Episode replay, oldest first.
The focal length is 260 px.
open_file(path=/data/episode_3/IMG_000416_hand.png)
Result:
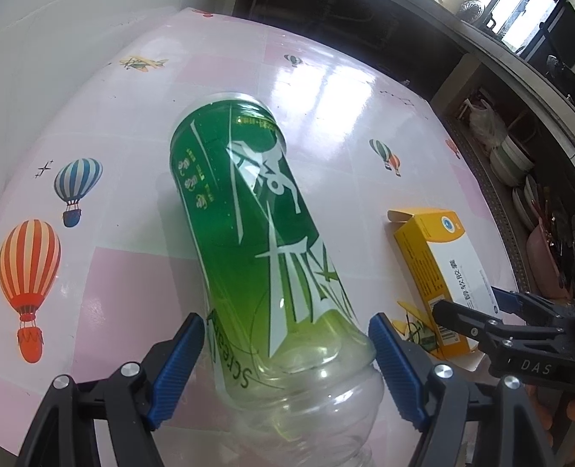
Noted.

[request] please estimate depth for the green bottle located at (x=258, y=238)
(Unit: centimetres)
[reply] About 10.6 centimeters.
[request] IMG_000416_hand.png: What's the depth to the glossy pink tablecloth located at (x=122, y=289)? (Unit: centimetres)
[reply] About 12.4 centimeters.
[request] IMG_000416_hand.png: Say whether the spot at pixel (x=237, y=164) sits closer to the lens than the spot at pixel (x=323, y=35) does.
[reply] Yes.
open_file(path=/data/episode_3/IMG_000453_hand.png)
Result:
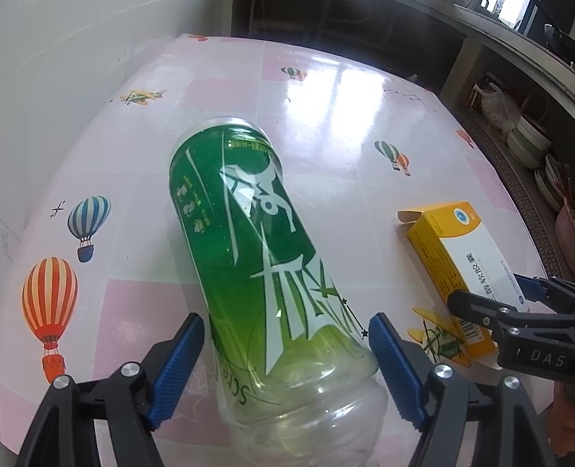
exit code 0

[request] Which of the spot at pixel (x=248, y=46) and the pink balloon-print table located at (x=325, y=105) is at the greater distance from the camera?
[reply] The spot at pixel (x=248, y=46).
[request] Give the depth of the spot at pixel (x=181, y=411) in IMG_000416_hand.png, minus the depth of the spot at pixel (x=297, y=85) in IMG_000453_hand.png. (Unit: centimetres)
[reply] -22.1 centimeters.
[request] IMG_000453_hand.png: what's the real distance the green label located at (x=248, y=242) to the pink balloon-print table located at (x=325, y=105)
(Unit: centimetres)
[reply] About 26.0 centimeters.
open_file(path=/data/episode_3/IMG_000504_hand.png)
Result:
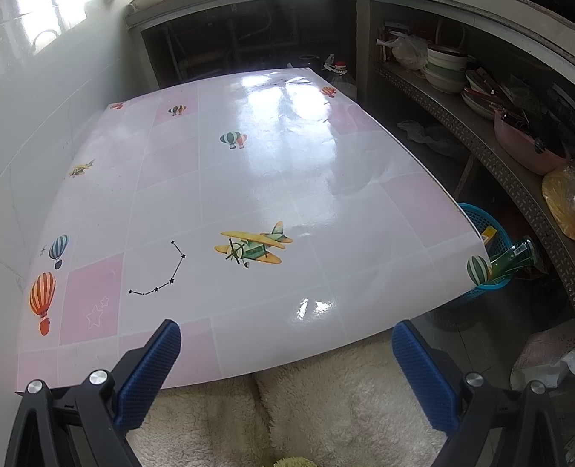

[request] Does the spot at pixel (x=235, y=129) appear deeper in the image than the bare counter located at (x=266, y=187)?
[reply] Yes.
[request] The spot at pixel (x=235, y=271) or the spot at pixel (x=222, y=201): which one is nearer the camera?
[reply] The spot at pixel (x=235, y=271).
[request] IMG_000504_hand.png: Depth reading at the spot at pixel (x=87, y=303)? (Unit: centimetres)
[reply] About 20.9 centimeters.
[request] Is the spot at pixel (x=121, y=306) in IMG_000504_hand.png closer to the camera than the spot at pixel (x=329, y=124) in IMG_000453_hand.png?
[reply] Yes.
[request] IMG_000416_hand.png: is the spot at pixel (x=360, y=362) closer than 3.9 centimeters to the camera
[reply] No.
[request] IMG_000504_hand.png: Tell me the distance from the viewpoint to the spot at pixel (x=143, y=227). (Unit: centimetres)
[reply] About 26.3 centimeters.
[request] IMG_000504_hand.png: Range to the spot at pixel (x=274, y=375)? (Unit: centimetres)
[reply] About 19.6 centimeters.
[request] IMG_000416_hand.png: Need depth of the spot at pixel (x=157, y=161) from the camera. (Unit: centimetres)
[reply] About 17.5 centimeters.
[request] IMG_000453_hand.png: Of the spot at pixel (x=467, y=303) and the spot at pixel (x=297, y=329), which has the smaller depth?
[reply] The spot at pixel (x=297, y=329).
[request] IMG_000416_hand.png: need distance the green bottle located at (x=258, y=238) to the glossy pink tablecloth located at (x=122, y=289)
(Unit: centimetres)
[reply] About 8.8 centimeters.
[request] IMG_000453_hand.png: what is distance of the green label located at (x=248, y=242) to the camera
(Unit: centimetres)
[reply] About 10.6 centimeters.
